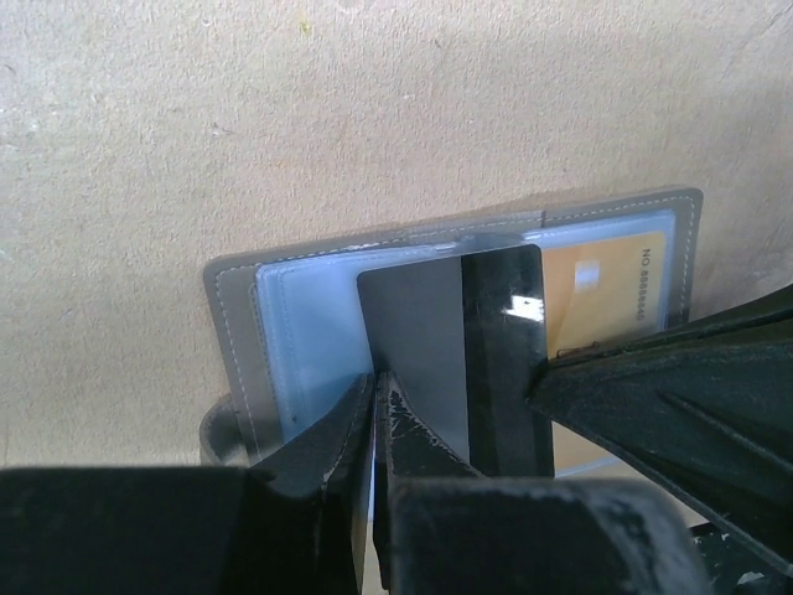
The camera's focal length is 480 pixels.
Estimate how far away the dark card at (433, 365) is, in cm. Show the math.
True span ~ 5.6 cm
Endpoints: (375, 369), (543, 360)
Span in pixels = sqrt((543 - 375)**2 + (369 - 360)**2) = 168 px
Distance from the camera = focal length * true span / span in pixels = 480 * 5.6 / 168 = 16.0 cm
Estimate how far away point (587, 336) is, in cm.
16.0
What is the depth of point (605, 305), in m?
0.158
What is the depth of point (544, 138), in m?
0.147
